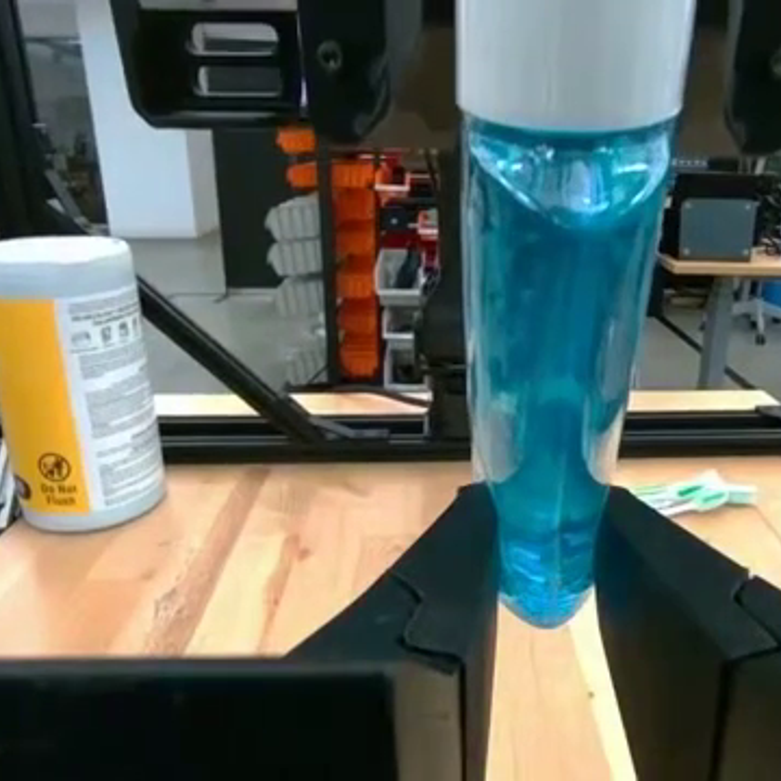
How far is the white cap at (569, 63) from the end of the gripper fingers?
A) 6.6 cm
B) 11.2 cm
A
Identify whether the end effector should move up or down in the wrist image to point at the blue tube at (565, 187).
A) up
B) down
A
